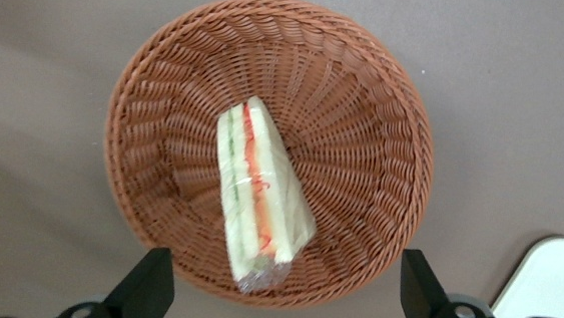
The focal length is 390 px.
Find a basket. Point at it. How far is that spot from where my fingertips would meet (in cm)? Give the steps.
Where the fingertips would meet: pixel (290, 255), depth ≈ 16.3 cm
Basket: pixel (344, 104), depth ≈ 36.4 cm
Ahead = object depth - fingertip depth = 36.4 - 16.3 = 20.1 cm
Right of the fingertips ≈ 3.5 cm
Down from the fingertips ≈ -7.6 cm
Total distance = √(ahead² + right² + down²) = √(20.1² + 3.5² + (-7.6)²) = 21.8 cm
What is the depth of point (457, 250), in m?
0.418
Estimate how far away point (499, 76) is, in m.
0.366
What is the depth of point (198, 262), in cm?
39.1
